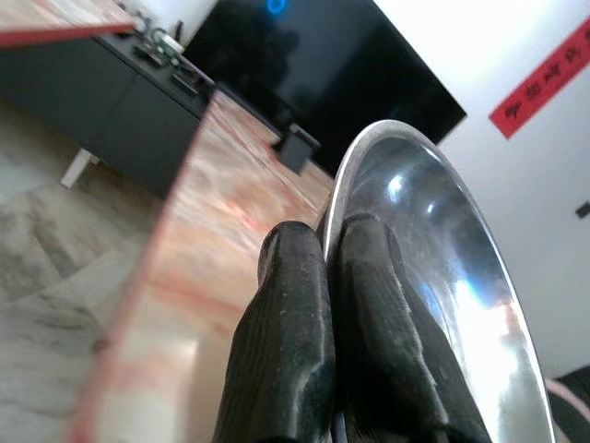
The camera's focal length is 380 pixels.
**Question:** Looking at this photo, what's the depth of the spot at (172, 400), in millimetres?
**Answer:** Depth: 197 millimetres.

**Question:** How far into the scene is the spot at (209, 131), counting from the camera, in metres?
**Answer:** It's about 0.586 metres away.

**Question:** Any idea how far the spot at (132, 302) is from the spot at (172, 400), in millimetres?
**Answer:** The distance is about 66 millimetres.

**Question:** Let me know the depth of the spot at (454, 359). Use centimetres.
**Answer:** About 6.2 centimetres from the camera.

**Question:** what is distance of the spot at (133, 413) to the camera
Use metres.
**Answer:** Somewhere near 0.177 metres.

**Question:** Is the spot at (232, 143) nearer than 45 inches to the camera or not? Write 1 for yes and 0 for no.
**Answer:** 1

